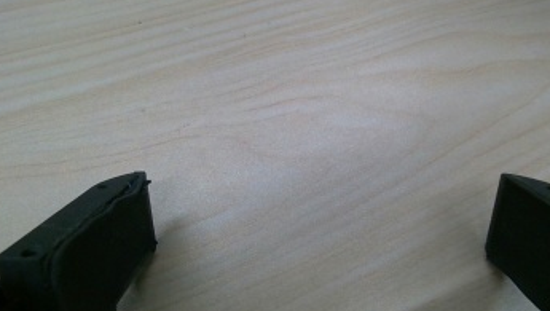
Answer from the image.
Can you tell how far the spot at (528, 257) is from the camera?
Somewhere near 2.8 inches.
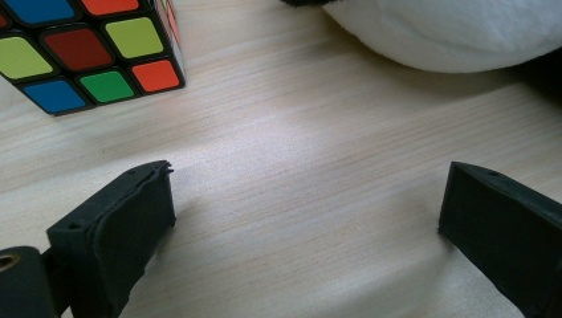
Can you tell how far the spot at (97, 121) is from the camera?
Somewhere near 4.6 inches.
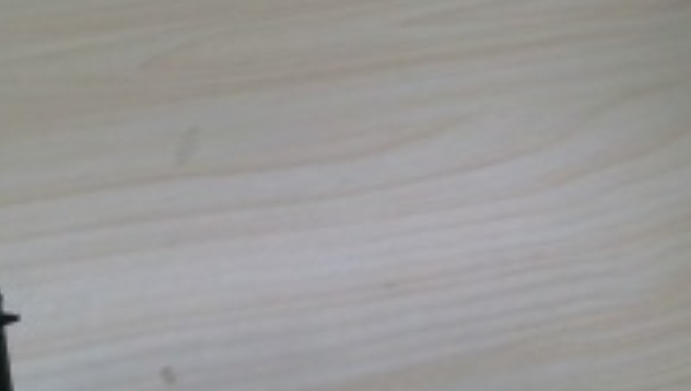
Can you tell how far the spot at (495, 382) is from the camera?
Somewhere near 8.6 inches.
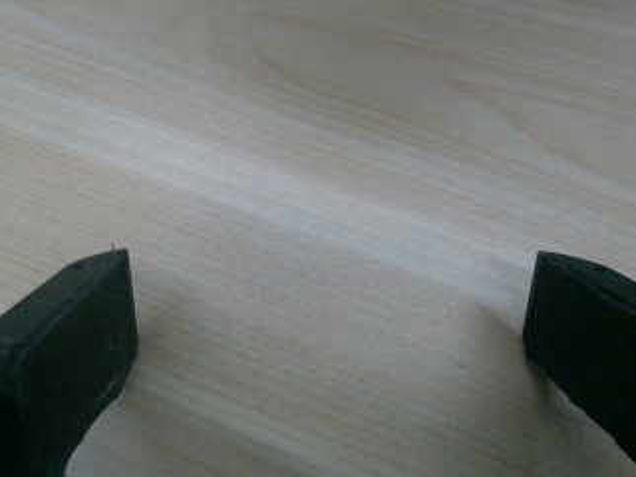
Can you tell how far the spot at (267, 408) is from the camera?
Somewhere near 3.6 inches.
